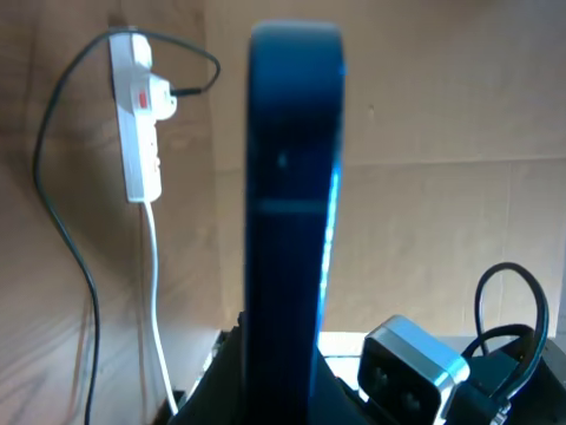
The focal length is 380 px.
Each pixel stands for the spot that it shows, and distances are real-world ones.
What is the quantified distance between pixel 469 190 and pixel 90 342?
0.80 m

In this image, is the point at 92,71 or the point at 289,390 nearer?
the point at 289,390

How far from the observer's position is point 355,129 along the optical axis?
2.869ft

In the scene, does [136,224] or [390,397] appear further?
[136,224]

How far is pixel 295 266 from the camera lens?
52 mm

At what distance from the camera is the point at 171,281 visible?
634 mm

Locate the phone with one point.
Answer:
[294,177]

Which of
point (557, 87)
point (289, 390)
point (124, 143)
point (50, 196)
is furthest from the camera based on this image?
point (557, 87)

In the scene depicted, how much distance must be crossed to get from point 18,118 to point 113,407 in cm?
33.3

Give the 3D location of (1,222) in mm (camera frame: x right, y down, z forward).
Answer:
(-212, 8, 280)

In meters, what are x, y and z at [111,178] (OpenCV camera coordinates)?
(-0.202, -0.040, 0.445)

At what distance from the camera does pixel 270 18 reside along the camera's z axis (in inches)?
33.69

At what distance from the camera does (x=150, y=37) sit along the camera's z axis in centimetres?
56.6

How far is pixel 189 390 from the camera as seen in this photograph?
70.9cm

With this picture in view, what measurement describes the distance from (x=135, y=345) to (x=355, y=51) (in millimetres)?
727

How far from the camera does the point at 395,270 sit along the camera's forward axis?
91.2cm

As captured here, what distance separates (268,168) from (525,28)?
97.2 centimetres

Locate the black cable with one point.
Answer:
(68,241)

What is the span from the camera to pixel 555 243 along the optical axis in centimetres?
85.4
